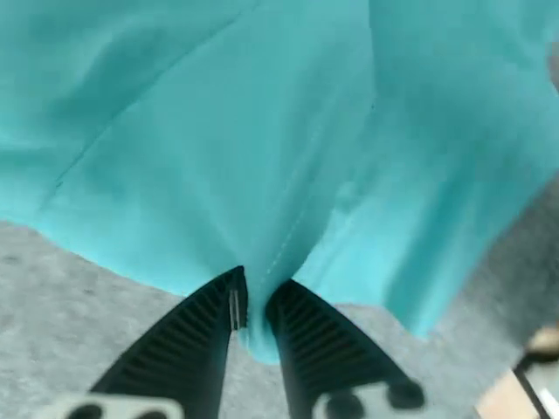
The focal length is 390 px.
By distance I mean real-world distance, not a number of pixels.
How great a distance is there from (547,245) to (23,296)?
267 mm

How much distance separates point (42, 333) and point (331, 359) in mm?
186

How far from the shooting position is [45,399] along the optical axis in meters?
0.23

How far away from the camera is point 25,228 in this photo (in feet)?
0.62

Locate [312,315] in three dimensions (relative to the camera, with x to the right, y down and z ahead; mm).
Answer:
(9, 28, 105)

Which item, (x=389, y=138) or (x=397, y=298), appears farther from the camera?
(x=397, y=298)

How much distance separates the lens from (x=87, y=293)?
203 millimetres

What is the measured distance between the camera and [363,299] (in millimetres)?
188

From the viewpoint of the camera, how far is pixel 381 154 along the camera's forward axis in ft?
0.55

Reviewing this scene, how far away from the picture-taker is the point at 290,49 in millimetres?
150

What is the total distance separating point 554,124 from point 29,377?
0.958 ft

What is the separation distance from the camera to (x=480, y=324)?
217mm

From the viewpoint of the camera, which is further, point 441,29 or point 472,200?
point 472,200

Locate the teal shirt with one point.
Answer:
(263, 148)

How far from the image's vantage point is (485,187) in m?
0.17

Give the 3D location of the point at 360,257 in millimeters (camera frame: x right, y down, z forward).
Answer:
(38, 21, 181)

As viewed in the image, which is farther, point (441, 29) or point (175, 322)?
point (441, 29)

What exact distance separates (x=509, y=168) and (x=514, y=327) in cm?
10.0
